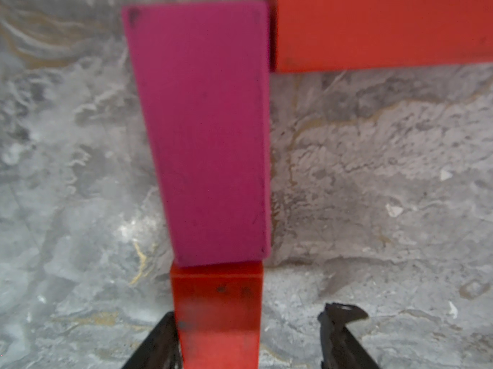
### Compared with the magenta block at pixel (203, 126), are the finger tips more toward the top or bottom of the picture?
bottom

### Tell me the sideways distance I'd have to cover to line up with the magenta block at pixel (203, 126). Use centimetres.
left by 1.1

